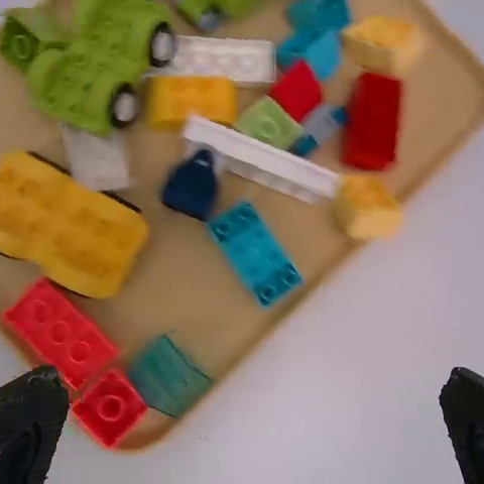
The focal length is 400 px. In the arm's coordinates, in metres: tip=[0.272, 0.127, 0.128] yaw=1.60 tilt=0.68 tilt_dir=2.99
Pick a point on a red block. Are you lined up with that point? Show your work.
Red block: pixel (59, 333)
Spot straight below the gripper: (216, 352)
Offset right in the image ≈ -0.092 m
Offset up in the image ≈ 0.013 m
Image right, in the arm's axes = (cos(yaw), sin(yaw)) = (cos(1.60), sin(1.60)) = (-0.029, 1.000)
Image up, in the arm's axes = (-sin(yaw), cos(yaw)) = (-1.000, -0.029)
Move = offset right × image right + offset up × image up = -0.092 × (-0.029, 1.000) + 0.013 × (-1.000, -0.029) = (-0.010, -0.092) m
Target = tip + move = (0.272, 0.127) + (-0.010, -0.092) = (0.262, 0.035) m
Length of the move = √((-0.010)² + (-0.092)²) = 0.093 m
Lined up (within 0.02 m)? 0.093 ≥ 0.02, so no
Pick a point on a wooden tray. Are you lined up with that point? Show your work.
Wooden tray: pixel (212, 314)
Spot straight below the gripper: (216, 352)
Offset right in the image ≈ -0.002 m
Offset up in the image ≈ 0.024 m
Image right, in the arm's axes = (cos(yaw), sin(yaw)) = (cos(1.60), sin(1.60)) = (-0.029, 1.000)
Image up, in the arm's axes = (-sin(yaw), cos(yaw)) = (-1.000, -0.029)
Move = offset right × image right + offset up × image up = -0.002 × (-0.029, 1.000) + 0.024 × (-1.000, -0.029) = (-0.024, -0.003) m
Target = tip + move = (0.272, 0.127) + (-0.024, -0.003) = (0.248, 0.124) m
Length of the move = √((-0.024)² + (-0.003)²) = 0.024 m
Lined up (within 0.02 m)? 0.024 ≥ 0.02, so no
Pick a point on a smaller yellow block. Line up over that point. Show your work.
Smaller yellow block: pixel (189, 100)
Spot straight below the gripper: (216, 352)
Offset right in the image ≈ -0.020 m
Offset up in the image ≈ 0.160 m
Image right, in the arm's axes = (cos(yaw), sin(yaw)) = (cos(1.60), sin(1.60)) = (-0.029, 1.000)
Image up, in the arm's axes = (-sin(yaw), cos(yaw)) = (-1.000, -0.029)
Move = offset right × image right + offset up × image up = -0.020 × (-0.029, 1.000) + 0.160 × (-1.000, -0.029) = (-0.159, -0.025) m
Target = tip + move = (0.272, 0.127) + (-0.159, -0.025) = (0.113, 0.102) m
Length of the move = √((-0.159)² + (-0.025)²) = 0.161 m
Lined up before the move (within 0.02 m)? 0.161 ≥ 0.02, so no
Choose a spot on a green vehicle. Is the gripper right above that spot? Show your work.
Green vehicle: pixel (102, 77)
Spot straight below the gripper: (216, 352)
Offset right in the image ≈ -0.071 m
Offset up in the image ≈ 0.160 m
Image right, in the arm's axes = (cos(yaw), sin(yaw)) = (cos(1.60), sin(1.60)) = (-0.029, 1.000)
Image up, in the arm's axes = (-sin(yaw), cos(yaw)) = (-1.000, -0.029)
Move = offset right × image right + offset up × image up = -0.071 × (-0.029, 1.000) + 0.160 × (-1.000, -0.029) = (-0.158, -0.076) m
Target = tip + move = (0.272, 0.127) + (-0.158, -0.076) = (0.114, 0.051) m
Length of the move = √((-0.158)² + (-0.076)²) = 0.175 m
Lined up (within 0.02 m)? 0.175 ≥ 0.02, so no
